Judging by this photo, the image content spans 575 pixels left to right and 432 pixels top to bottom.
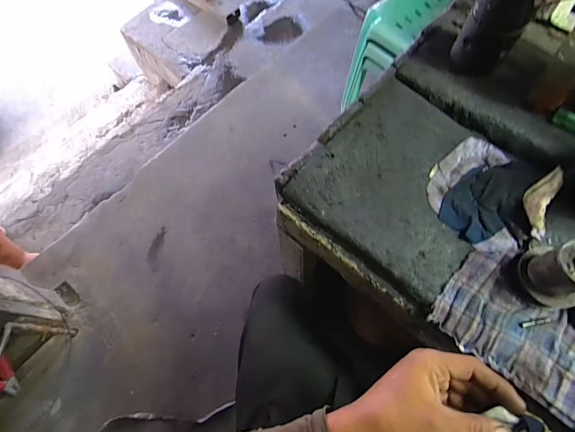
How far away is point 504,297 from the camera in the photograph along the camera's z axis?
0.397 meters

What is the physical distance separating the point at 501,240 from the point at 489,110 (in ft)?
0.712

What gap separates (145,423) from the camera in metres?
1.102

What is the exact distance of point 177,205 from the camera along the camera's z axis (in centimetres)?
145.4

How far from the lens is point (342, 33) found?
2147 millimetres

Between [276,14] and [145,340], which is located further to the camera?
[276,14]

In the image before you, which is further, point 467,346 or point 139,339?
point 139,339

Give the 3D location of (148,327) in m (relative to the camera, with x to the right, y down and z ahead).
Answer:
(-0.518, 0.417, 1.244)

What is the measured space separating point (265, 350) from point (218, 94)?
187.8 cm

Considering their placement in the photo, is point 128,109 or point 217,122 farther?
point 128,109

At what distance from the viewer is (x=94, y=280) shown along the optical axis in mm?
1327

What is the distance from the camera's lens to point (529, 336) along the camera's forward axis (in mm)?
369

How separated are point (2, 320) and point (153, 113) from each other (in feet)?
4.680

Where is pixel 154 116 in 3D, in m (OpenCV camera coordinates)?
(-0.823, -0.612, 2.059)

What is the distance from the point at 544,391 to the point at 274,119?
5.012 feet

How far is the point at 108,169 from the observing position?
189.3cm

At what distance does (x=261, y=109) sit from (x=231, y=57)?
0.787 metres

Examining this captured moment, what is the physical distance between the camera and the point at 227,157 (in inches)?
61.54

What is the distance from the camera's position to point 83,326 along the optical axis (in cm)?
125.9

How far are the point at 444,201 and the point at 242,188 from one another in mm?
1112

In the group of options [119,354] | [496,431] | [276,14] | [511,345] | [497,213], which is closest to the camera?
[496,431]

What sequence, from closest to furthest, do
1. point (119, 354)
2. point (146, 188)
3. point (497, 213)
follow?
1. point (497, 213)
2. point (119, 354)
3. point (146, 188)

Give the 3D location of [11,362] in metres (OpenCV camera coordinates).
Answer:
(-0.891, 0.472, 1.091)
